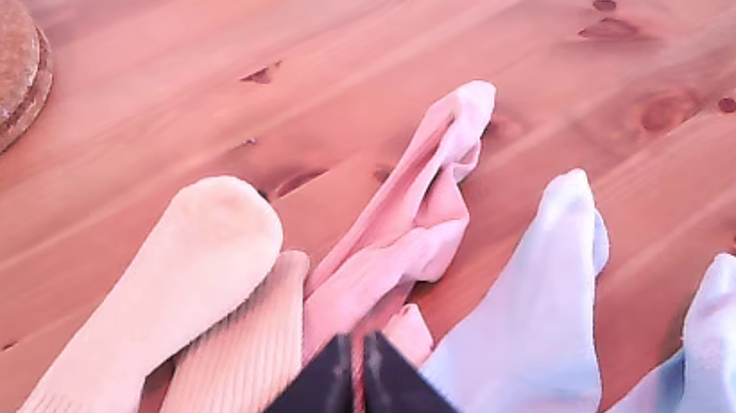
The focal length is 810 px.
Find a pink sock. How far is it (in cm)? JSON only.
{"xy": [403, 240], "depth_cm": 37.9}
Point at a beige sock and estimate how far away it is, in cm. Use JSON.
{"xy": [240, 365], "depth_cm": 33.7}
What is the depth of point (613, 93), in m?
0.488
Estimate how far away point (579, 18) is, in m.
0.536
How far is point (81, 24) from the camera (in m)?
0.533
